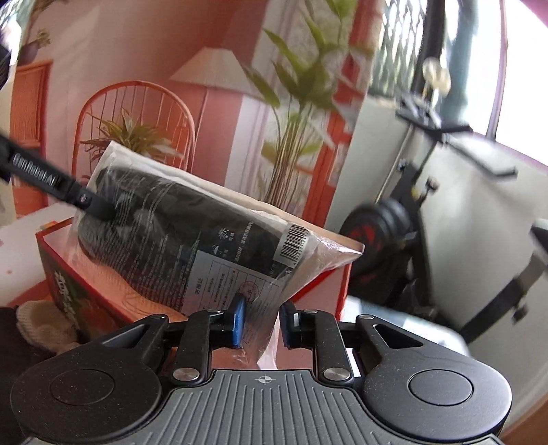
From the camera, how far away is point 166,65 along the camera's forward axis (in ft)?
1.868

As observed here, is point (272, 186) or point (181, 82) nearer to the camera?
point (181, 82)

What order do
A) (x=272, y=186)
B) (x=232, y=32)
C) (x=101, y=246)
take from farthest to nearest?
(x=272, y=186) > (x=232, y=32) > (x=101, y=246)

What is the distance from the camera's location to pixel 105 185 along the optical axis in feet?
0.652

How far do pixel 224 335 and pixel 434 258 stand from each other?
1.175 meters

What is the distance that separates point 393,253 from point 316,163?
0.424 metres

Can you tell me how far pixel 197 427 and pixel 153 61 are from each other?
0.807m

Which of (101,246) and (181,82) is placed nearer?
(101,246)

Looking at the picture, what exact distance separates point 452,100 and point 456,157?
1.558 ft

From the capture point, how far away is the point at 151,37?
51.0 cm

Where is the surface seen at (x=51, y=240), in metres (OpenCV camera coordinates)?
(-0.220, 0.001, 0.201)

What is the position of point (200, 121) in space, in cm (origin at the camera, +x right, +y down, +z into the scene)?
(-17.8, -34.7, 68.0)

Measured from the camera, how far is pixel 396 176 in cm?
117.1

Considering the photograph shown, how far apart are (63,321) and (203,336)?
0.849 feet

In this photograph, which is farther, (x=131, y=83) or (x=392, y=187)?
(x=392, y=187)

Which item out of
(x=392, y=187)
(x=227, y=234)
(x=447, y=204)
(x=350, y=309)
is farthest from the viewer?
(x=392, y=187)

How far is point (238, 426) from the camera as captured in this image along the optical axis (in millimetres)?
41

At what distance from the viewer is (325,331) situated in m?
0.080

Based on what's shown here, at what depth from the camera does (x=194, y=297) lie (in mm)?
167

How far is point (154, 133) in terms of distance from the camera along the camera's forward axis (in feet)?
2.198

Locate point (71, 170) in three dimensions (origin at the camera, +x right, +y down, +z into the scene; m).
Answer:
(-0.631, -0.227, 0.653)

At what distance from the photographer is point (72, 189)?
0.143 metres

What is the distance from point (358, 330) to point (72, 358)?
9.4 cm
